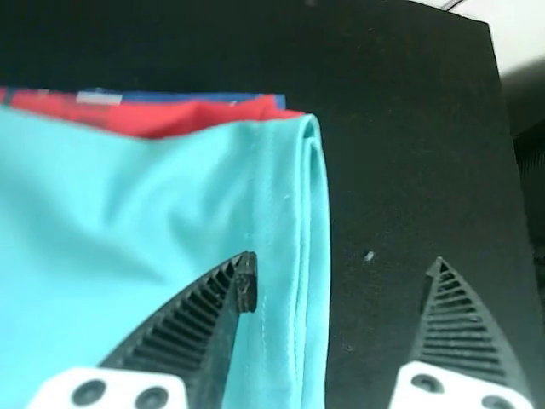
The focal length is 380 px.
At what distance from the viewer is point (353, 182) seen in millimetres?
291

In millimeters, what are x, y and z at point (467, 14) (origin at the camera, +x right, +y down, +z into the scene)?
(192, -199, 403)

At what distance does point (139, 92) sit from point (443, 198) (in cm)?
24.8

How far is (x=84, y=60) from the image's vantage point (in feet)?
0.759

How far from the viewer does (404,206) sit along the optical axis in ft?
1.004

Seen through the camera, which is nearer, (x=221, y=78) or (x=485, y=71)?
(x=221, y=78)

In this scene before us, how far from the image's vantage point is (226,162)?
0.697 feet

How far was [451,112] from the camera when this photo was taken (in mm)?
353

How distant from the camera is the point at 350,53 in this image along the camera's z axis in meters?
0.319

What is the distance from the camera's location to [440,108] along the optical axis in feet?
1.142

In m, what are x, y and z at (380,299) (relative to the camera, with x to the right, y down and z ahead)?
(0.069, 0.068, 0.277)

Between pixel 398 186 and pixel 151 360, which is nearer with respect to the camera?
pixel 151 360

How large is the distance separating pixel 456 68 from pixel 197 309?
365 mm

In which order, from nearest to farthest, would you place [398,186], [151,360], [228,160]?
[151,360], [228,160], [398,186]

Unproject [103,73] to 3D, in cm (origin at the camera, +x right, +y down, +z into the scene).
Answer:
(-11.0, -8.0, 23.4)

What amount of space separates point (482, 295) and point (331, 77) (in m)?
0.216

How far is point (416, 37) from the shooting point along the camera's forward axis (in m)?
0.356

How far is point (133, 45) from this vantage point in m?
0.245

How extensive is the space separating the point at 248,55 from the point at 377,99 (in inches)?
4.47

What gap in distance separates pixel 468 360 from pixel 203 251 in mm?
143

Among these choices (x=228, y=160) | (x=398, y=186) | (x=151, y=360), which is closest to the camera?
(x=151, y=360)

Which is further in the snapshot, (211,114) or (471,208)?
(471,208)

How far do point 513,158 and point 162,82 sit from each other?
32.7cm
